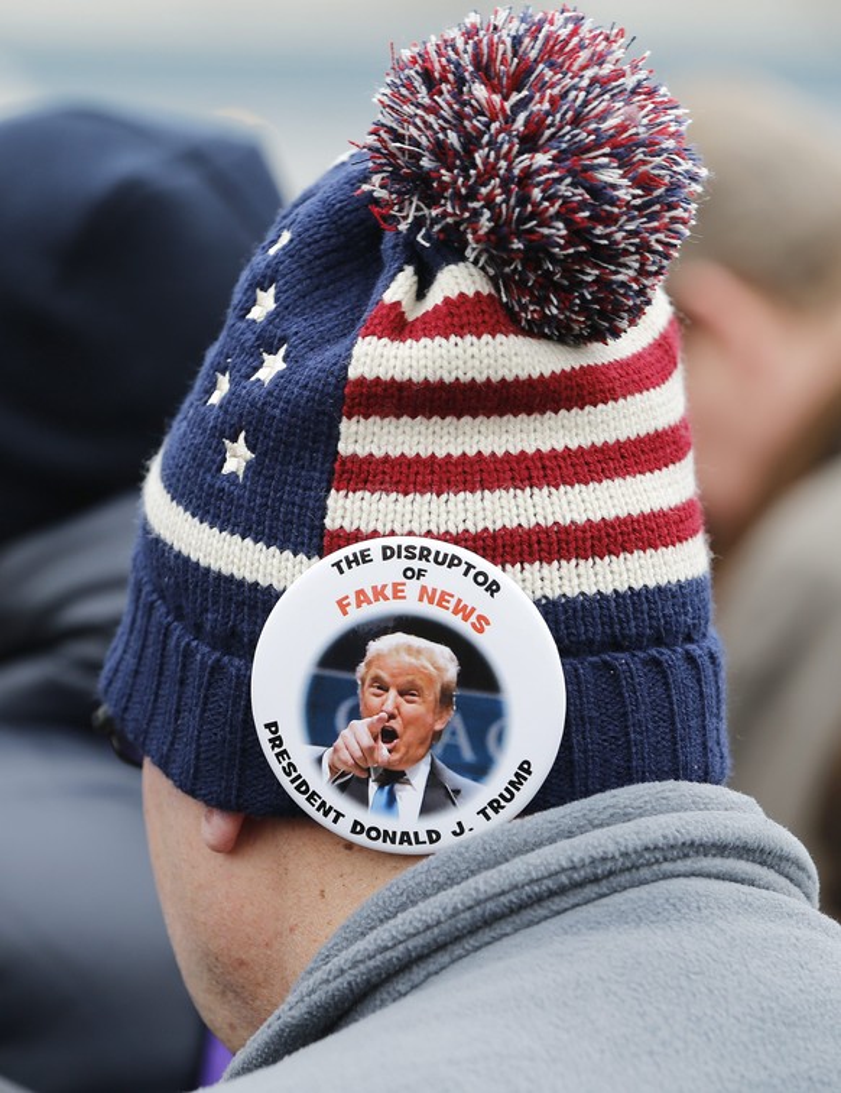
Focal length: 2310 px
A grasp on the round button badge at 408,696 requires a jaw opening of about 91 millimetres.
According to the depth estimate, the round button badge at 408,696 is 686 millimetres from the camera.
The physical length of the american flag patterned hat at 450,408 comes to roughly 254 millimetres.
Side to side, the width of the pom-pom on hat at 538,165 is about 102 millimetres.
